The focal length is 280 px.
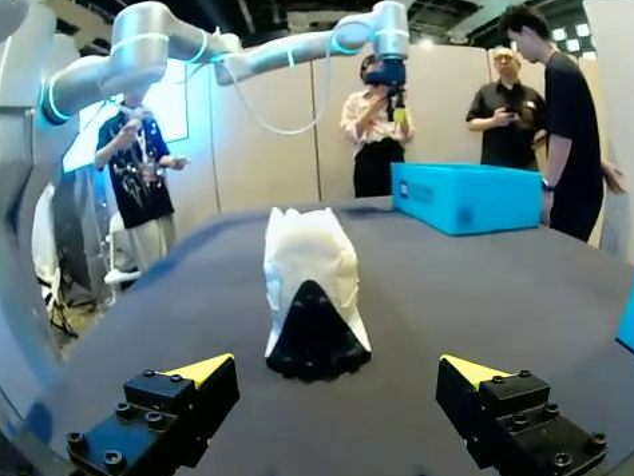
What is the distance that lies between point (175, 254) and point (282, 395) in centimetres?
50.6

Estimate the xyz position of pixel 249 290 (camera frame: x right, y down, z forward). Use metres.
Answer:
(-0.097, 0.074, 0.388)

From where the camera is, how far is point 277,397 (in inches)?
7.70

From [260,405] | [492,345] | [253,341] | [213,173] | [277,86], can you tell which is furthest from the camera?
[213,173]

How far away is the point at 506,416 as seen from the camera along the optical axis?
0.055 meters

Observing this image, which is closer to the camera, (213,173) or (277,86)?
(277,86)

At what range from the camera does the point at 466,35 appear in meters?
3.434

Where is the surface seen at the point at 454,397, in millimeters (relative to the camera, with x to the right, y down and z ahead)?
(52, 61, 86)

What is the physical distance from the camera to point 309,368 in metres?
0.212

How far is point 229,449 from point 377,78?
2.703 feet

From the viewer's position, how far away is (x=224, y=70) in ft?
2.343

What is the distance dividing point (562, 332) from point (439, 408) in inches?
7.13

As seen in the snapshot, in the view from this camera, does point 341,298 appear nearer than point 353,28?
Yes

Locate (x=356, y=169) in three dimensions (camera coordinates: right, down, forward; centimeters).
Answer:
(25.6, -45.9, 181.8)

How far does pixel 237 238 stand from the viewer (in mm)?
664

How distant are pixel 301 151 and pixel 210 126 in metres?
0.763

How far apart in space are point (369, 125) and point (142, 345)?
5.619ft

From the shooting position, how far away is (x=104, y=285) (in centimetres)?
192.1

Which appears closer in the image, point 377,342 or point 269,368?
point 269,368

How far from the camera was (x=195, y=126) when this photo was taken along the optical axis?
198.4 cm

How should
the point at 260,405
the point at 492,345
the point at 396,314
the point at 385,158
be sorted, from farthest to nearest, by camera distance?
the point at 385,158, the point at 396,314, the point at 492,345, the point at 260,405

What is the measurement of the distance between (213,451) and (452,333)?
24.2cm

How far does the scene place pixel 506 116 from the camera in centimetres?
135.3
